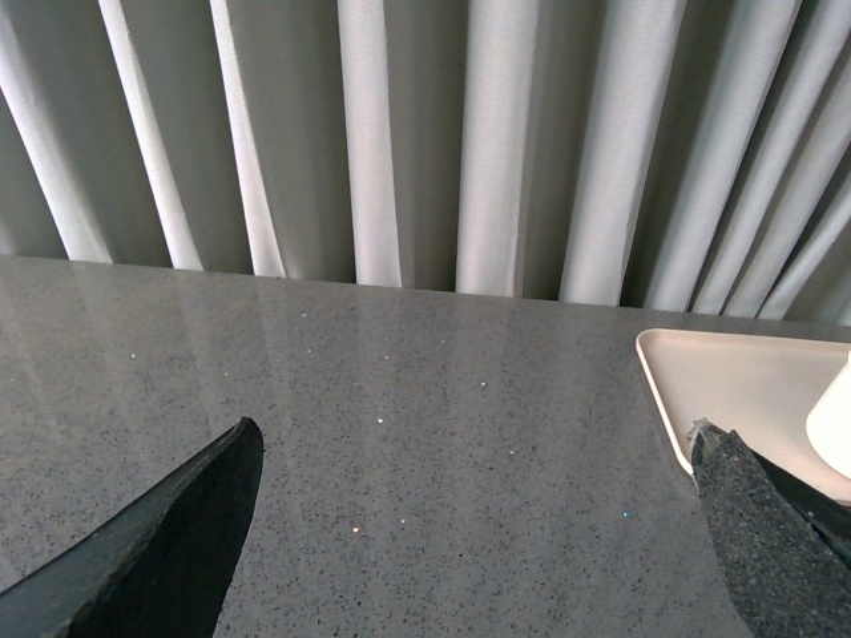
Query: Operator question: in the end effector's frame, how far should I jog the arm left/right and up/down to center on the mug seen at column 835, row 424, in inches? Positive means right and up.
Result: (11.9, -7.6)
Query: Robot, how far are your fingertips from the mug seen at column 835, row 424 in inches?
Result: 16.8
